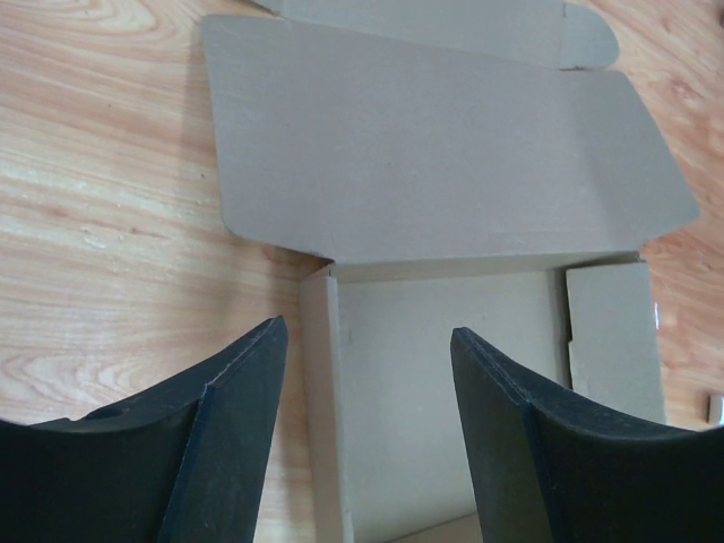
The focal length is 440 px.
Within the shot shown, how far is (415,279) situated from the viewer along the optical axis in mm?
322

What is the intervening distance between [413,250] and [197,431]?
0.640 feet

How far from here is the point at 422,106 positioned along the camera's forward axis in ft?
1.035

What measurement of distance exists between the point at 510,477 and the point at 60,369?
240 millimetres

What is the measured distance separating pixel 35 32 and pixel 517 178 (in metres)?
0.308

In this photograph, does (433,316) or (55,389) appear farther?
(433,316)

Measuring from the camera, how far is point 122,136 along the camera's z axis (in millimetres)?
251

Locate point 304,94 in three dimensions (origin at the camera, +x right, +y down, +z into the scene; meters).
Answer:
(-0.043, -0.122, 0.296)

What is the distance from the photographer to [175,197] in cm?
26.0

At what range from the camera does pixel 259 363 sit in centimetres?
11.4

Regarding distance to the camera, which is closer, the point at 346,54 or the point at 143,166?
the point at 143,166

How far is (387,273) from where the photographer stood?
28.3 centimetres

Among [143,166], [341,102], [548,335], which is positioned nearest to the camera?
[143,166]

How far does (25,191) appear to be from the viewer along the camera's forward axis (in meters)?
0.230

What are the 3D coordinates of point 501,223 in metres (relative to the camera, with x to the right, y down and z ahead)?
(0.089, -0.035, 0.296)

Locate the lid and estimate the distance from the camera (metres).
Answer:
(430, 148), 0.301 metres

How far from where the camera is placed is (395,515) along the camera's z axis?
0.987ft

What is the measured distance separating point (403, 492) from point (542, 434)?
26.8 cm
